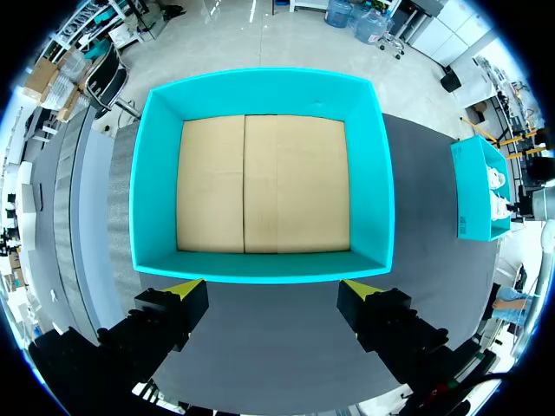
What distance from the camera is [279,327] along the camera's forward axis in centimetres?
34.5

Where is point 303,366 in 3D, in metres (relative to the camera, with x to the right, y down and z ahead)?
(0.071, 0.396, 0.345)

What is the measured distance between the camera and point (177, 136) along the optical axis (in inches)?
12.67

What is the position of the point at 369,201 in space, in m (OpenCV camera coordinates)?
(0.153, -0.018, 0.268)

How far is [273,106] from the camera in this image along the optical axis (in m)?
0.311

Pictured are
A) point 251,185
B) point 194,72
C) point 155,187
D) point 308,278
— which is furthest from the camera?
point 194,72

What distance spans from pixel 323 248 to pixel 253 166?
0.208 meters

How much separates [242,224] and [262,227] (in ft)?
0.124

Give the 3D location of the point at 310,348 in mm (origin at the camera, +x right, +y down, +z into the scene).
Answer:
(83, 327, 345)

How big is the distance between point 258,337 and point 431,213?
0.528 metres

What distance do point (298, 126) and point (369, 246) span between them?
0.875 ft

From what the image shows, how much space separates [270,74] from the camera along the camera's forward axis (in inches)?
8.56

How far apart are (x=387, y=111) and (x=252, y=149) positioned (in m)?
1.183

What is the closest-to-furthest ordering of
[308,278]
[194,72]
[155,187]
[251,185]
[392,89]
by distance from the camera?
[308,278] < [155,187] < [251,185] < [194,72] < [392,89]

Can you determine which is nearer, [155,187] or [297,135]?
[155,187]

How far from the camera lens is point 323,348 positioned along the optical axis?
0.345m

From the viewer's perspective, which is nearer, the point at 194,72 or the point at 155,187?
the point at 155,187

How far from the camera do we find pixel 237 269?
236 millimetres

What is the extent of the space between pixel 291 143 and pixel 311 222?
0.160m

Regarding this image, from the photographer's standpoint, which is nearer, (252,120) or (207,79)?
(207,79)

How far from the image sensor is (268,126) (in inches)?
13.49

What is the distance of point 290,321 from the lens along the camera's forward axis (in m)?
0.345

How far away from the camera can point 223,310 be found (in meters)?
0.343
